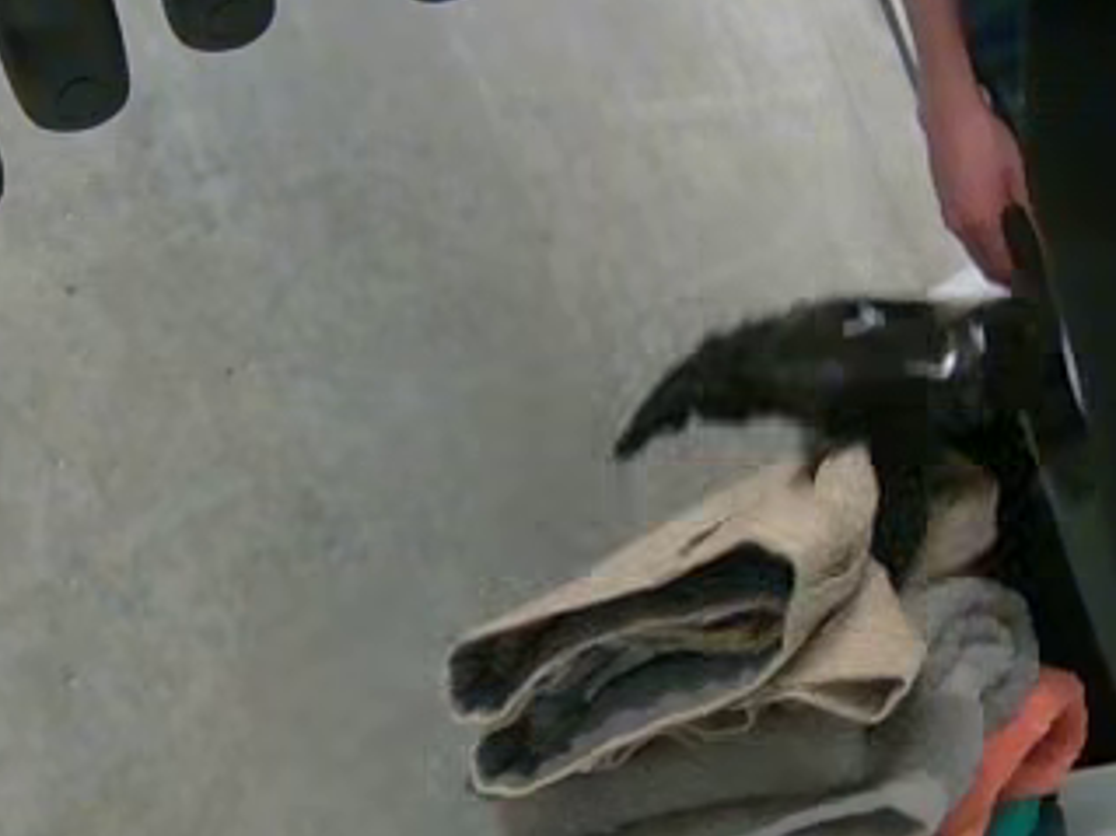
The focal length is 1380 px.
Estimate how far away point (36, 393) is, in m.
0.829
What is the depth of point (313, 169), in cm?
109.6
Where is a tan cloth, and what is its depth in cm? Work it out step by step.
Position in the image: (701, 610)
Edge pixels: (483, 738), (871, 515)
Size in the image = sqrt((871 - 483)**2 + (738 - 515)**2) = 448 px
True size ~ 17.8 cm
Distance = focal length * true size / size in the image = 1380 * 17.8 / 448 = 54.8 cm
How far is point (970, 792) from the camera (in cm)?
54.4
